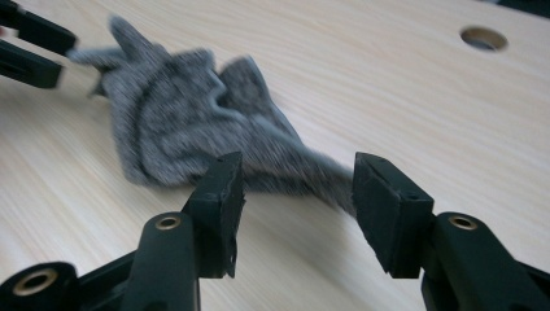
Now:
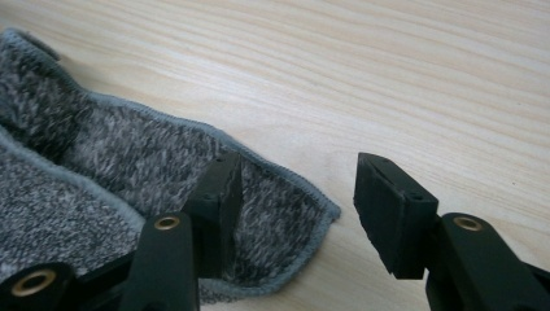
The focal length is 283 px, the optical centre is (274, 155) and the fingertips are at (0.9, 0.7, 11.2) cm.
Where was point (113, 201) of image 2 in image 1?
[264, 213]
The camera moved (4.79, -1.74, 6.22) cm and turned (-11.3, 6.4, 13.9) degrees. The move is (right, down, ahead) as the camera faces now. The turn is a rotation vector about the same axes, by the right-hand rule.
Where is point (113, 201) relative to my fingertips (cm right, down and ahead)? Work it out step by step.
Match in image 1: (264, 213)
Lens distortion: small
Without the rotation = (264, 213) rotated by (11.3, -6.4, -13.9) degrees = (240, 162)
Disparity in x = 240 - 113 = 127 px
Pixels from centre = 240 - 274 = -34 px
Depth = (focal length * move right - pixels from centre * move ahead) / disparity = (283 * 4.79 - (-34) * 6.22) / 127 = (1355.57 - (-211.48)) / 127 = 1567.05 / 127 = 12.3 cm
Right of the camera = (x - centre x) * depth / focal length = (113 - 274) * 12.3 / 283 = -7.0 cm
Down from the camera = (y - centre y) * depth / focal length = (201 - 155) * 12.3 / 283 = 2.0 cm
From the fingertips = (right, down, depth) - fingertips = (-7.0, 2.0, 12.3) - (0.9, 0.7, 11.2) = (-7.9, 1.3, 1.1) cm
Between the fingers? no
